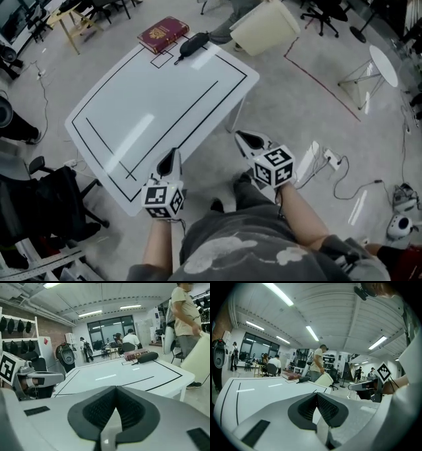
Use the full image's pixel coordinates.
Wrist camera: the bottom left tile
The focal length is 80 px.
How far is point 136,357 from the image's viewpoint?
0.627 meters

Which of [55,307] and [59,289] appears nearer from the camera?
[59,289]

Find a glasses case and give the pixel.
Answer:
(147, 356)

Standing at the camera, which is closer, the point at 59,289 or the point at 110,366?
the point at 110,366

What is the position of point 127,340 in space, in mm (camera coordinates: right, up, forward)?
(676, 793, 2114)

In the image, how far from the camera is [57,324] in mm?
3180

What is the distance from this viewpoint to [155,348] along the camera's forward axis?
10.983 feet

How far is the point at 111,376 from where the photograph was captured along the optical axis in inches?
19.01

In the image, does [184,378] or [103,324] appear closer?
[184,378]

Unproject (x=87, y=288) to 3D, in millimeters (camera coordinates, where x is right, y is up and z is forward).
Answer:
(-711, 2516, 1698)

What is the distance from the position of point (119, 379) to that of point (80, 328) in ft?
15.121

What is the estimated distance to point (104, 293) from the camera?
2.128m

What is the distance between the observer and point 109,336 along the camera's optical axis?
13.410ft

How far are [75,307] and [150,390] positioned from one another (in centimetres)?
411.9

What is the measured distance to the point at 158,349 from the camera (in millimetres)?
3085

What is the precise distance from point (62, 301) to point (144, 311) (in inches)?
177.73

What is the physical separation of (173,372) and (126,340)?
6.786 feet

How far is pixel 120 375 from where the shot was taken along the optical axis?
1.494ft
